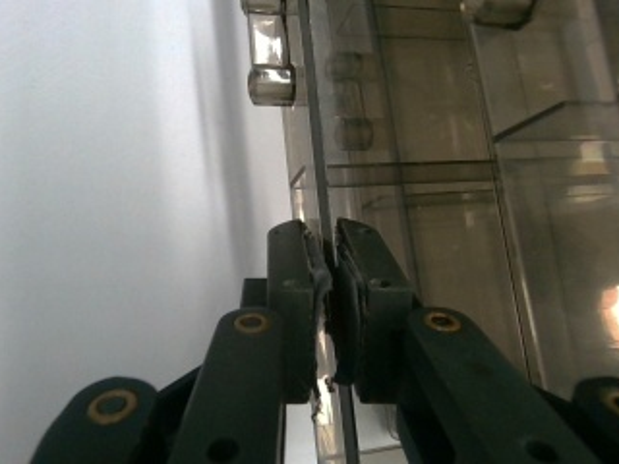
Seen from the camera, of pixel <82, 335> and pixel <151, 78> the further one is pixel <151, 78>.
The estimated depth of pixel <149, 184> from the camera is 14.5 cm.
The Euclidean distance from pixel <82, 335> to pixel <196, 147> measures 7.5 cm.
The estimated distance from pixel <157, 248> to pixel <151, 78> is 6.3 cm.
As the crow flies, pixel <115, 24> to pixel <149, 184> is 6.3 cm.
